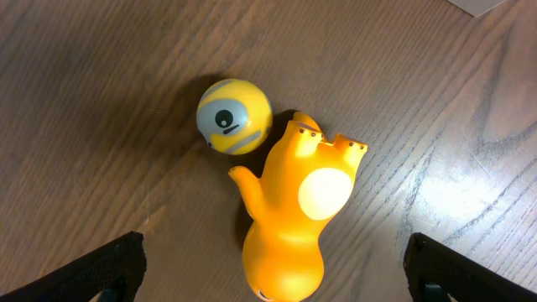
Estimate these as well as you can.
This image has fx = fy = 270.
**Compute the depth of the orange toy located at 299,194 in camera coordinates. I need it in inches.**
7 in from the camera.

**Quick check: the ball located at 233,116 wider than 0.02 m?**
Yes

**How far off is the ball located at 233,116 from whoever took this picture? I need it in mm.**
Somewhere near 189 mm.

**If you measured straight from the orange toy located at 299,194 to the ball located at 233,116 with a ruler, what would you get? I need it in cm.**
Straight line: 7 cm.

